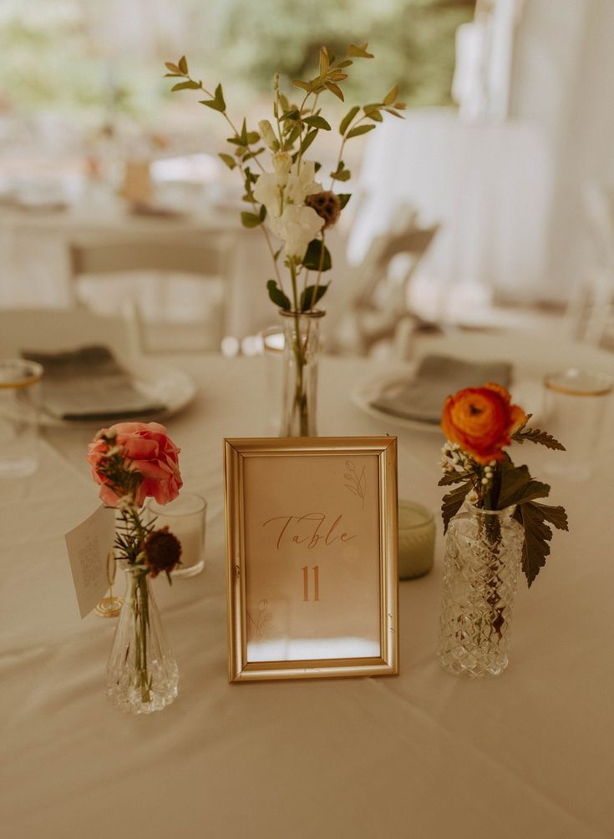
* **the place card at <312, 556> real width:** 14.7 cm
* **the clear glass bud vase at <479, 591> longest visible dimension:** 14.5 cm
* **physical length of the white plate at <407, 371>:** 24.7 cm
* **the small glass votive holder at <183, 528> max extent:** 7.6 cm
